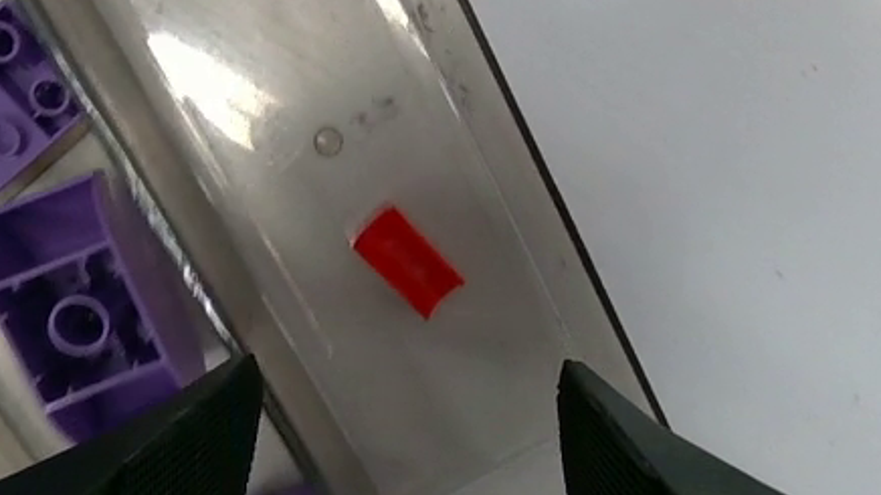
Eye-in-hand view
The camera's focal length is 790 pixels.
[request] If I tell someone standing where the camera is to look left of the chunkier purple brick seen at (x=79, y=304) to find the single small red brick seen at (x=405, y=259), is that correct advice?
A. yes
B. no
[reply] B
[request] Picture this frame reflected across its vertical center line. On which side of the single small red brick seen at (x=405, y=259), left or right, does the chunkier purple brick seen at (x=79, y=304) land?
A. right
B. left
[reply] A
